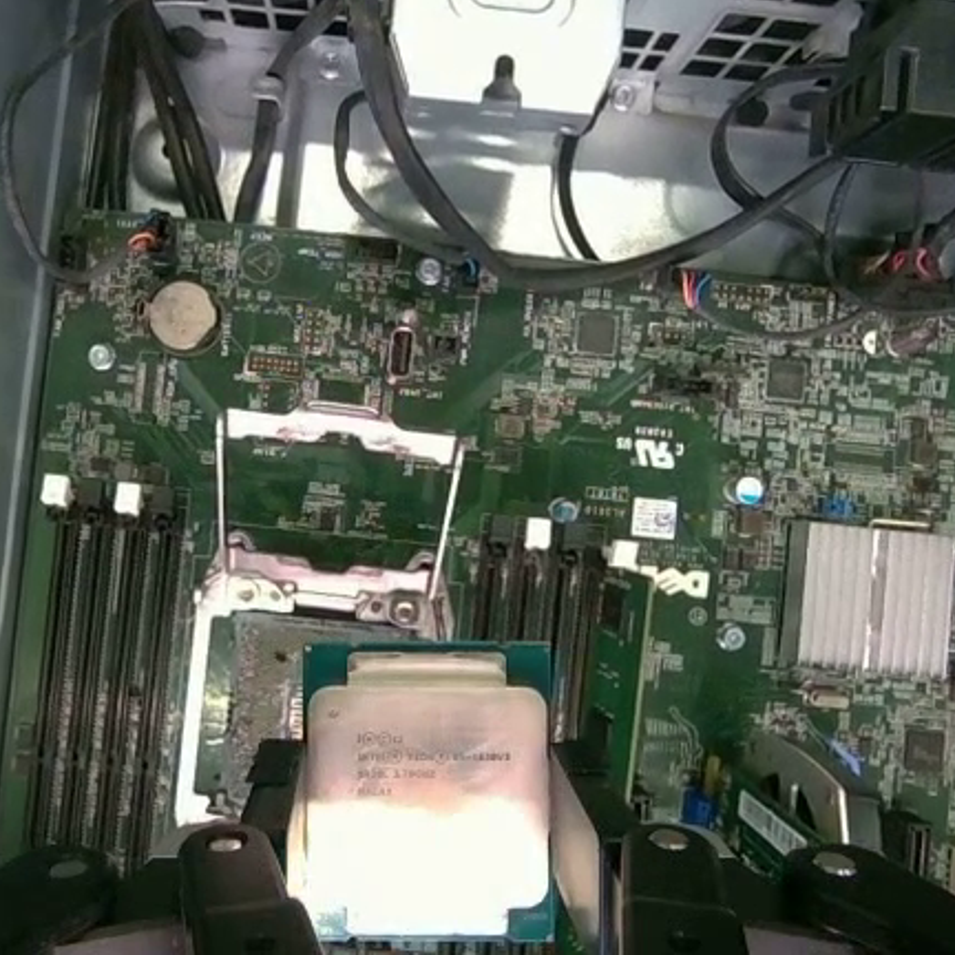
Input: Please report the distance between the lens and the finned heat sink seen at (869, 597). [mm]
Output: The finned heat sink seen at (869, 597) sits about 249 mm away.
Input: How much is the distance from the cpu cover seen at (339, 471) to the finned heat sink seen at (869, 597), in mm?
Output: Straight line: 157 mm.
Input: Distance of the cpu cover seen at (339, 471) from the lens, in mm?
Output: I'd say 260 mm.
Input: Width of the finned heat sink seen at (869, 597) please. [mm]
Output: It measures about 47 mm.
